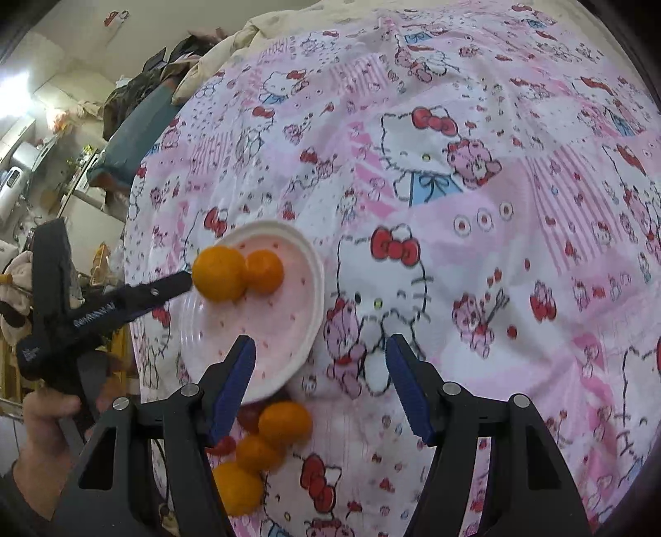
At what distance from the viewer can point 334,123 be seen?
29.4cm

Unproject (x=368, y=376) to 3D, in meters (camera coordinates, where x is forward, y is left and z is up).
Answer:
(0.185, -0.037, -0.079)

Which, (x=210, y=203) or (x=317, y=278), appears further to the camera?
(x=210, y=203)

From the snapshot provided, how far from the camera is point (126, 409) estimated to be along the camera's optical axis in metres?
0.056

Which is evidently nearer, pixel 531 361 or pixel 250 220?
pixel 531 361

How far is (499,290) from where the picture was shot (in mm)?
155

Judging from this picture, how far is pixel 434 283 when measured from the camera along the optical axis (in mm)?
181

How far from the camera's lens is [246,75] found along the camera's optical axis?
1.399ft

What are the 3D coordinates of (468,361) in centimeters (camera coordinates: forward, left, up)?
(15.6, -10.8, -6.3)

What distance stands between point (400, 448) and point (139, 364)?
421 millimetres

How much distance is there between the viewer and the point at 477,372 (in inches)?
5.82

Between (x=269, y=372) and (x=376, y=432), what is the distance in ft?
0.369

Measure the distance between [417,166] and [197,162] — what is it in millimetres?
399

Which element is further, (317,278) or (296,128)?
(296,128)

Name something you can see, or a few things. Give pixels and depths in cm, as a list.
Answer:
- tangerine [263, 272]: 24.6 cm
- Hello Kitty cloth [474, 247]: 17.5 cm
- plate [315, 305]: 21.3 cm

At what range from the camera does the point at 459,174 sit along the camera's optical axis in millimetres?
195

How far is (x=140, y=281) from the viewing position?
41.9 cm

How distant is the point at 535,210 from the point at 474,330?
110 millimetres
